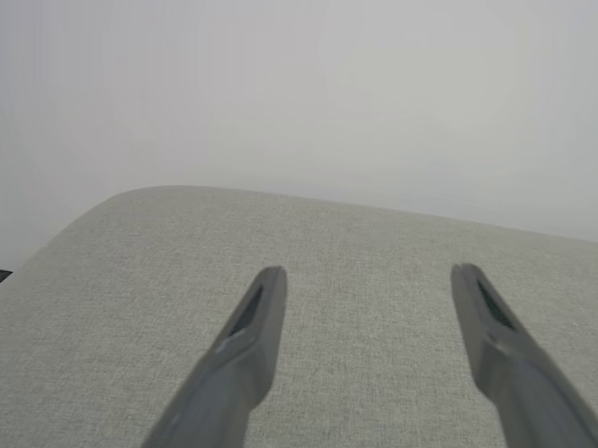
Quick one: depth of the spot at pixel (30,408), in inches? The spot at pixel (30,408) sits about 10.2in away.
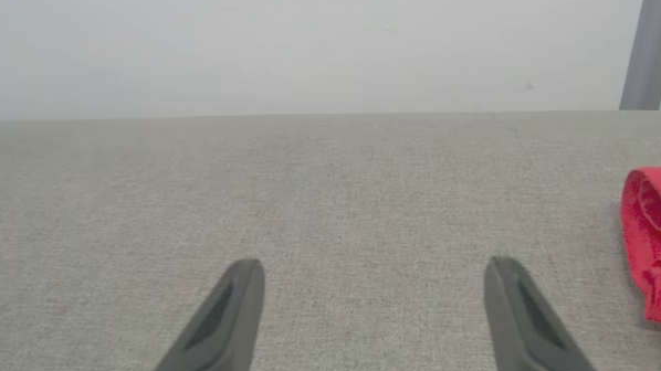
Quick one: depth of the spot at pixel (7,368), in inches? The spot at pixel (7,368) sits about 9.4in away.
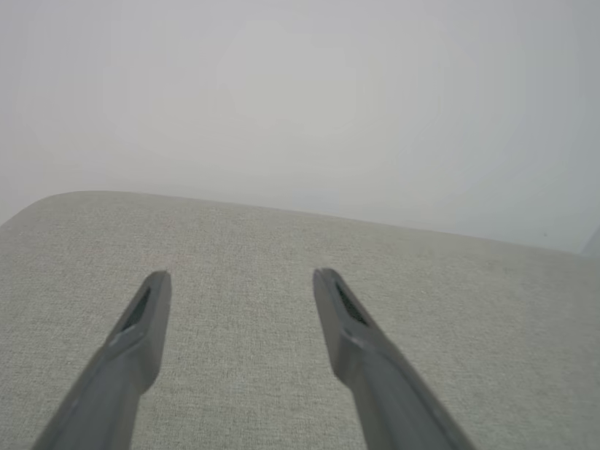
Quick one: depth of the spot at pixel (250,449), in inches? The spot at pixel (250,449) sits about 8.1in away.
